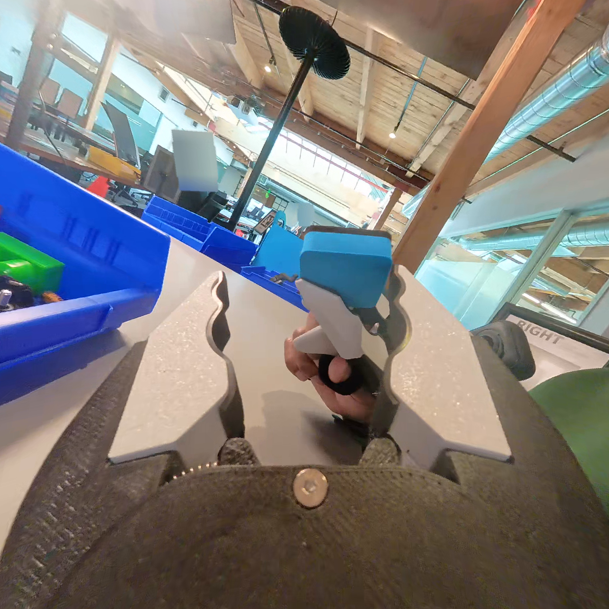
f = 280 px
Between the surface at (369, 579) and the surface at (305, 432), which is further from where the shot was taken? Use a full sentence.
Depth comparison of the surface at (305, 432) and the surface at (369, 579): the farther is the surface at (305, 432).

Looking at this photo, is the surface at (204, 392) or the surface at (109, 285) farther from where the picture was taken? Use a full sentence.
Between the surface at (109, 285) and the surface at (204, 392), the one that lies farther from the camera is the surface at (109, 285).

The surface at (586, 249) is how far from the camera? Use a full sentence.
In camera coordinates, the surface at (586, 249) has a depth of 119.7 in.

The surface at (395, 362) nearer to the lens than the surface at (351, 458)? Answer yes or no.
yes

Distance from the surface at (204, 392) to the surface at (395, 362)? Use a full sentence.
The direct distance between the surface at (395, 362) and the surface at (204, 392) works out to 2.0 in.

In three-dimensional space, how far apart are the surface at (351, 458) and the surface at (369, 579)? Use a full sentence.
The surface at (369, 579) lies at a distance from the surface at (351, 458) of about 10.3 in.

